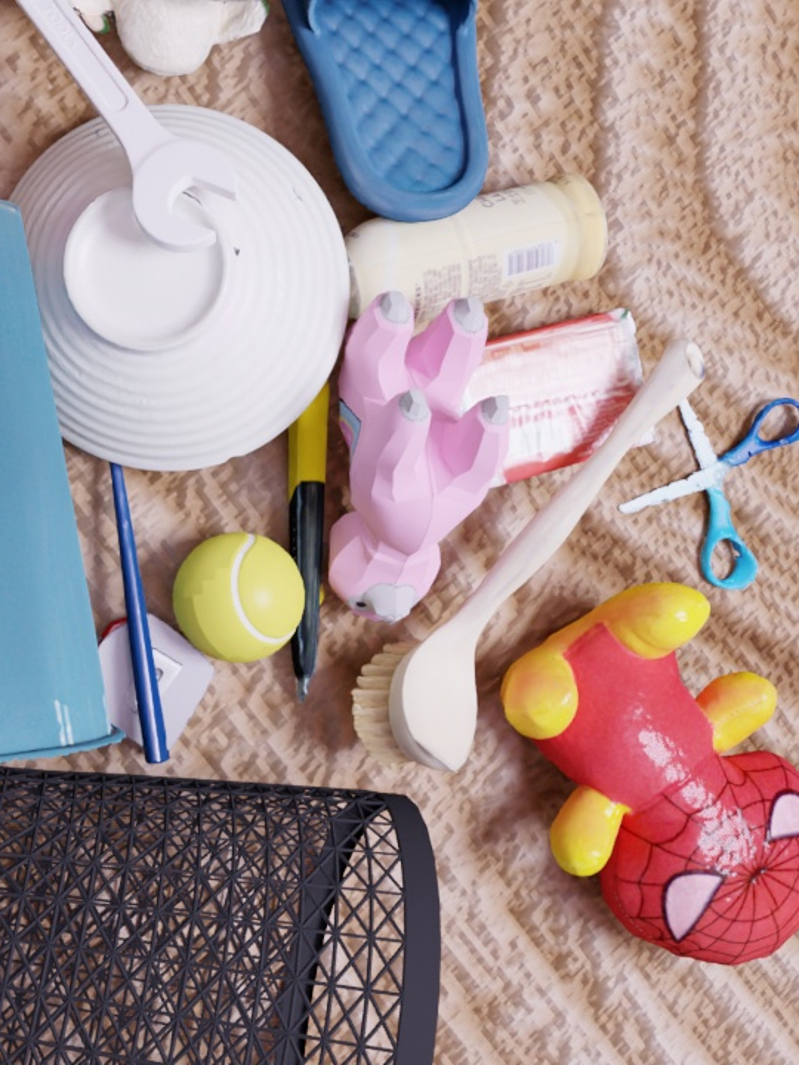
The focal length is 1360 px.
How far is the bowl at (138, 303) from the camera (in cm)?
62.5
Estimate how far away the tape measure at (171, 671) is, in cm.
68.9
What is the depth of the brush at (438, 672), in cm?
69.6
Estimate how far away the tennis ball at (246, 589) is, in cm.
67.6
